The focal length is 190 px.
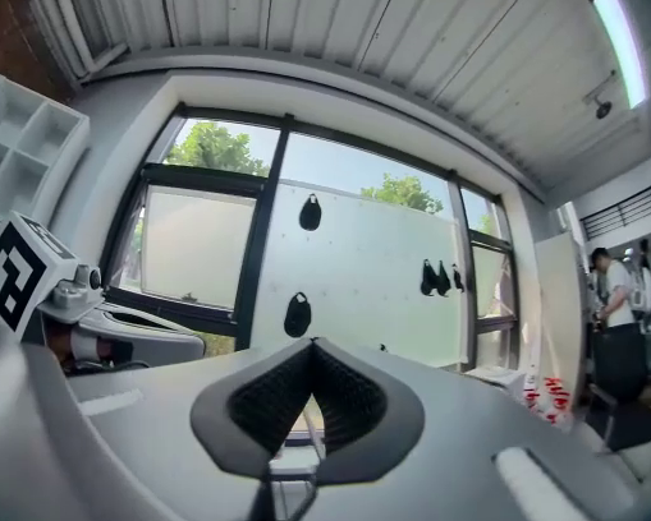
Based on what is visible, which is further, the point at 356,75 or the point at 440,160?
the point at 440,160

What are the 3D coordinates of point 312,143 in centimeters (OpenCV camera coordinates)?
(-9.5, -92.2, 137.0)

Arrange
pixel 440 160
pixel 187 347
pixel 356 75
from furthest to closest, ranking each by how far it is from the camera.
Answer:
pixel 440 160, pixel 356 75, pixel 187 347

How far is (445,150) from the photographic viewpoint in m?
1.424

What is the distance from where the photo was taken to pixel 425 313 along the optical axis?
52.25 inches

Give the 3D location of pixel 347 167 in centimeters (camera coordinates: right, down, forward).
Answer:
(17.4, -71.9, 140.4)

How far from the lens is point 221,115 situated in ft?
3.819

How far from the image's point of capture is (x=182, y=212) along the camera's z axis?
105.6cm

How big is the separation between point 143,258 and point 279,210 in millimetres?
1001

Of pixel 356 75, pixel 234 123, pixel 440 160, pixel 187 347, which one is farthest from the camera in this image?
pixel 440 160

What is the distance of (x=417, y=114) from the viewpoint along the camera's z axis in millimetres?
1230

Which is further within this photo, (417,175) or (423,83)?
(417,175)

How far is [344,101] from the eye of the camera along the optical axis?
1.115 metres

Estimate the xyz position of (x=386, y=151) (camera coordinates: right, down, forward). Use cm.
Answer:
(54.6, -94.5, 150.6)

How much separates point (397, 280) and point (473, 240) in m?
0.964

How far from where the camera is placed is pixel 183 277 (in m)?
1.050

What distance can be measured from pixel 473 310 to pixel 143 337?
1.883 meters

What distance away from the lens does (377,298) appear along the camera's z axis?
124.1cm

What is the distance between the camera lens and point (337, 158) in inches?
55.01

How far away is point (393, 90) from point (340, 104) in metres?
0.447

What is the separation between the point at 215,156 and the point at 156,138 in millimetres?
460

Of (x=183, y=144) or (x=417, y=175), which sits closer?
(x=183, y=144)

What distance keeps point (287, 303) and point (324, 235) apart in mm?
475
